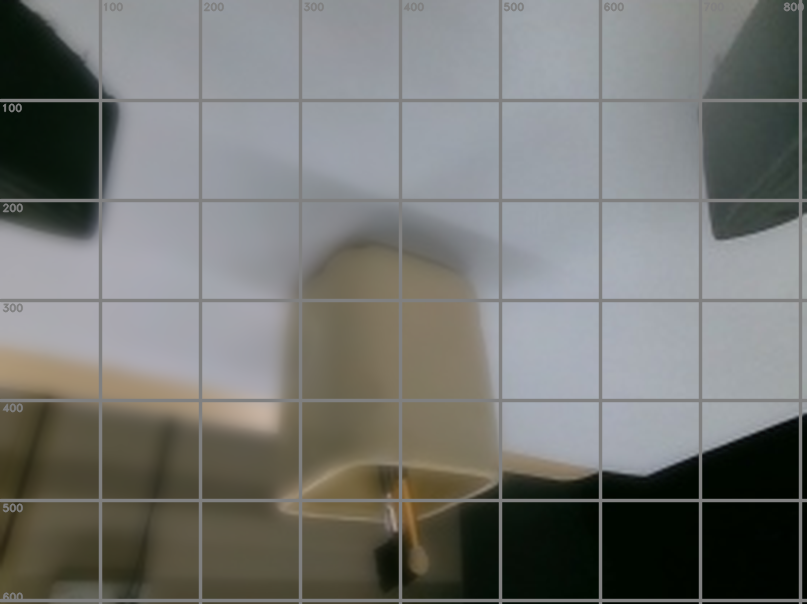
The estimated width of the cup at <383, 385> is 0.10m.
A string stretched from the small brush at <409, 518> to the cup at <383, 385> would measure 0.09m.
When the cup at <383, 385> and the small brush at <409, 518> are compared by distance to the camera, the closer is the cup.
